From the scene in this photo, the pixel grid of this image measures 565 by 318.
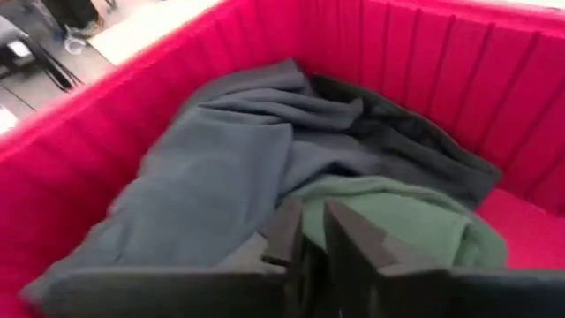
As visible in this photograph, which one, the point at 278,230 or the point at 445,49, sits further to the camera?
the point at 445,49

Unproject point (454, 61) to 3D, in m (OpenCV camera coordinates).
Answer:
(0.160, -0.092, 0.265)

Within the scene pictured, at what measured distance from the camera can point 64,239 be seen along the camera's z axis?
1.013ft

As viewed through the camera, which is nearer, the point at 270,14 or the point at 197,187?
the point at 197,187

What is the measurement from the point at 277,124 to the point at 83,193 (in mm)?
223

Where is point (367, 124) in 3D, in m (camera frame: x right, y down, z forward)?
(0.108, -0.046, 0.366)

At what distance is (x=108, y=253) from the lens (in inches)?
7.71

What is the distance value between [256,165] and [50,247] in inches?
9.67

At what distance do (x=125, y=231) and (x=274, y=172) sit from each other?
12.6 cm

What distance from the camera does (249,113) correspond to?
11.54 inches

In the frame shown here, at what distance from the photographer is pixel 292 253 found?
0.226 ft

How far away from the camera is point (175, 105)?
0.339m

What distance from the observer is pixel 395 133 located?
12.96 inches

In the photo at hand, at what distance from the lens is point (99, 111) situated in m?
0.285

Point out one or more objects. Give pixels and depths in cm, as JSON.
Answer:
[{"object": "laundry", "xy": [264, 151], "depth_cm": 26.5}]

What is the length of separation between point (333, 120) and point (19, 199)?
1.062 ft

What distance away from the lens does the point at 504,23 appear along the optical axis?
0.723ft
